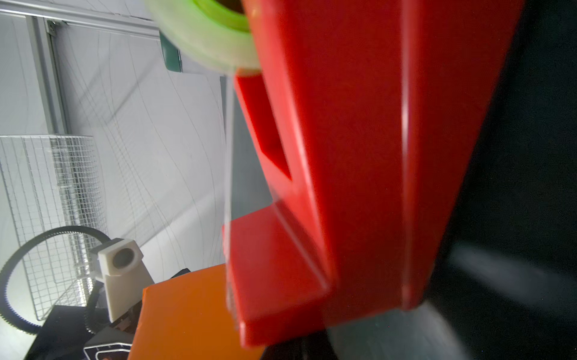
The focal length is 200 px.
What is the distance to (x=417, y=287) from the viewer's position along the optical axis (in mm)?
72

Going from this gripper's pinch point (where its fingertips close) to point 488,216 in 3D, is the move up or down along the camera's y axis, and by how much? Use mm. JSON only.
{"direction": "up", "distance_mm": 38}

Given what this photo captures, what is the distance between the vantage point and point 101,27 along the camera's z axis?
20.33 inches

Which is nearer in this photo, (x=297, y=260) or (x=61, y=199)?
(x=297, y=260)

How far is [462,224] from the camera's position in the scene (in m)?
0.065

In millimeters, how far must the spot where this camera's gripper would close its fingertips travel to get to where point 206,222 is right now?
689

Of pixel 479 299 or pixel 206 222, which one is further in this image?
pixel 206 222

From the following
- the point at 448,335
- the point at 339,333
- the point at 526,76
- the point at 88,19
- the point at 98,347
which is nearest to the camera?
the point at 526,76

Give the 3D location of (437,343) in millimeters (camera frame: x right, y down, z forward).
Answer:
(53, 60, 75)

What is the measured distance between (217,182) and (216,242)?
20.3cm

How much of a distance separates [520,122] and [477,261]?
0.039 meters

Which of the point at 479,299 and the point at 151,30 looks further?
the point at 151,30

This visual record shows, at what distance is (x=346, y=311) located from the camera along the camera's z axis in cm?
6.6

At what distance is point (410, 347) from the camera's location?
3.39 inches

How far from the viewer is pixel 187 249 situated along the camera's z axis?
0.681 metres

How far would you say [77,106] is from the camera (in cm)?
52.7

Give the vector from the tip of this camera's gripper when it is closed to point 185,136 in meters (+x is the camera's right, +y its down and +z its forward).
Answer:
(-0.353, -0.160, 0.549)

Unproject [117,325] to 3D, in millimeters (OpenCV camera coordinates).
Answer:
(-196, 156, 220)

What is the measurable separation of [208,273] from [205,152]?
523 millimetres

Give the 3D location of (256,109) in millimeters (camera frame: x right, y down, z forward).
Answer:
(-14, -22, 72)

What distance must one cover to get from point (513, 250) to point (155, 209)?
76.5 cm

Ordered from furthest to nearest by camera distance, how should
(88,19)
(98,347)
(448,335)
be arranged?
(88,19) → (98,347) → (448,335)

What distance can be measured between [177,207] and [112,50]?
44.5cm

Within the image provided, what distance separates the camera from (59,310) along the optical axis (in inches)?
9.87

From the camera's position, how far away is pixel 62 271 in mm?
528

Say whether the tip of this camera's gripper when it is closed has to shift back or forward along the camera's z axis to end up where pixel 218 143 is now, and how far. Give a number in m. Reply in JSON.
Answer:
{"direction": "forward", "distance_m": 0.595}

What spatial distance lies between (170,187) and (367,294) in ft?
2.344
